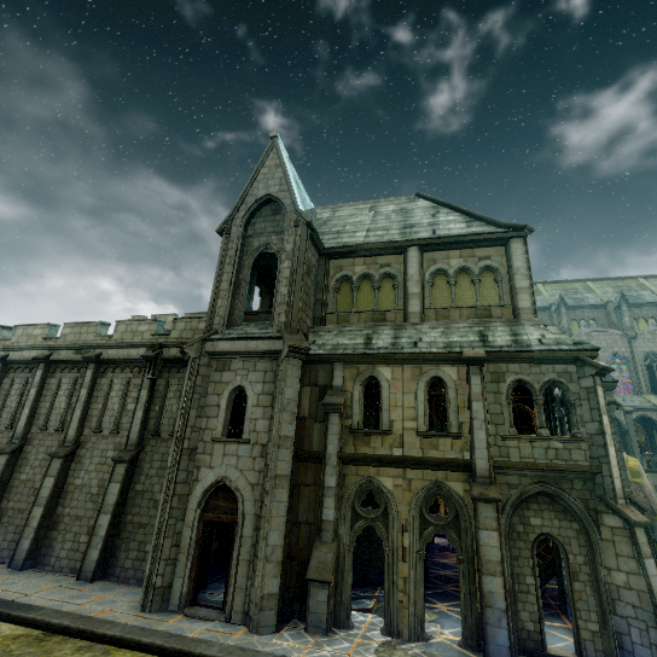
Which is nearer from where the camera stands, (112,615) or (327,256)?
(112,615)

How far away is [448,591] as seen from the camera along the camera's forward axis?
642 inches

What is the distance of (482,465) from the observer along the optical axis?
1211 cm

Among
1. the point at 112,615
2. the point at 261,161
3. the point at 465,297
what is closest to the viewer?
the point at 112,615

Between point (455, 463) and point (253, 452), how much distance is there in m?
6.77

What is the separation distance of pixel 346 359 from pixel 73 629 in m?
10.9

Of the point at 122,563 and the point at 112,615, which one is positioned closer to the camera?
the point at 112,615

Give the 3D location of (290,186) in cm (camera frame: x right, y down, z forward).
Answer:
(-168, -636, 1695)

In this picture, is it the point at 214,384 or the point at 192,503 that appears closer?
the point at 192,503

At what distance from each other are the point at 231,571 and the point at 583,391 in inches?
490

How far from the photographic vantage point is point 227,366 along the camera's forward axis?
15.1 meters

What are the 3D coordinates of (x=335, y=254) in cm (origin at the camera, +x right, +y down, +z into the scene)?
(33, -353, 1799)

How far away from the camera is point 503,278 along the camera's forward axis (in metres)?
15.6

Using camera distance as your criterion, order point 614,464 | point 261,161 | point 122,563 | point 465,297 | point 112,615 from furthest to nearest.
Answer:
1. point 465,297
2. point 261,161
3. point 122,563
4. point 112,615
5. point 614,464

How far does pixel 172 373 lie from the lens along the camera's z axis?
18.3 m

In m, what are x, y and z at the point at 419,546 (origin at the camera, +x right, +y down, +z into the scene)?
(2.82, 6.68, 12.20)

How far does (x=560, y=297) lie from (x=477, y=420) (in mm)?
38265

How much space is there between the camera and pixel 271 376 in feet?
47.4

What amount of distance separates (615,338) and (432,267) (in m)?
36.0

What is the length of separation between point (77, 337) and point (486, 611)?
2103 cm

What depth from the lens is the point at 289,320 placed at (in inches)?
586

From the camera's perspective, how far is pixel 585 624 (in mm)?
10714

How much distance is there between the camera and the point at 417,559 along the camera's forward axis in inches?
477
